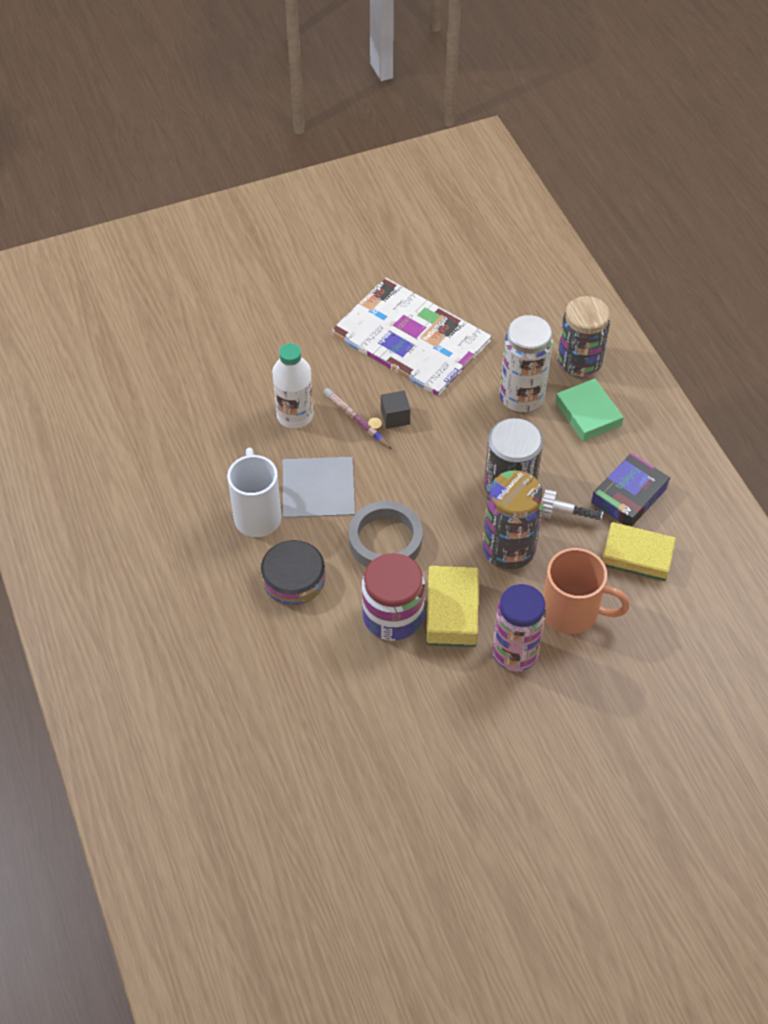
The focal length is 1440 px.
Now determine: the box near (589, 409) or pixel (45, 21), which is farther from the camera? Pixel (45, 21)
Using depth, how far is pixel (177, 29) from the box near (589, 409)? 2.29 meters
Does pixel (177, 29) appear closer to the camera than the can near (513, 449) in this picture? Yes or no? No
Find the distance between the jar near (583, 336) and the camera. 2.06 meters
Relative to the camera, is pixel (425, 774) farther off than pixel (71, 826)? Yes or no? No
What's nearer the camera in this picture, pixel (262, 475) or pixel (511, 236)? Pixel (262, 475)
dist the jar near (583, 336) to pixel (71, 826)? 1.28 meters
